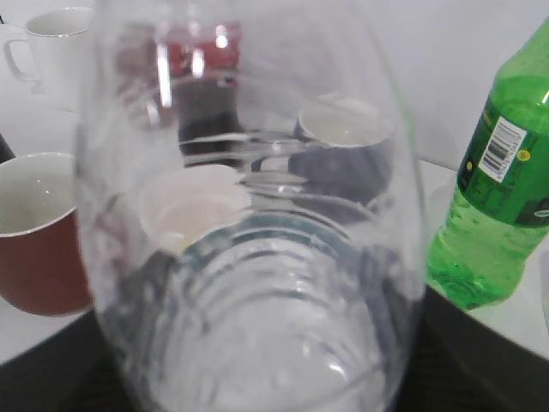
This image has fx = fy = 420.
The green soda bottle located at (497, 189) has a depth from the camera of 22.5 cm.
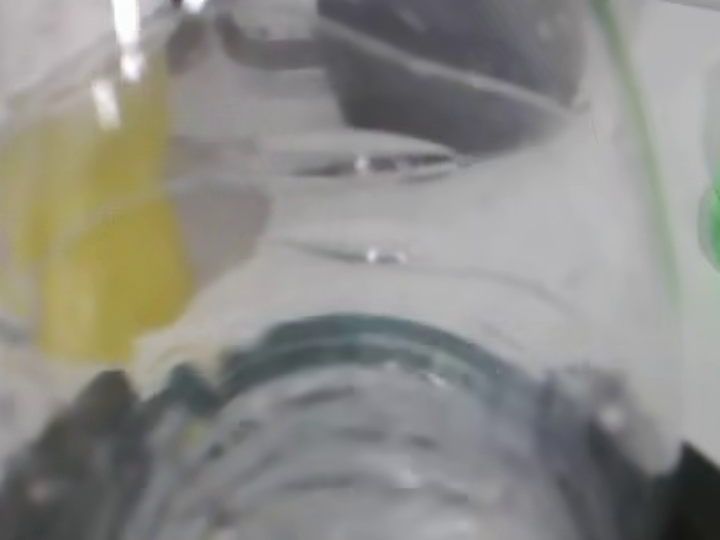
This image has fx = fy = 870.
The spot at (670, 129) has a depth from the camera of 28.1 cm.
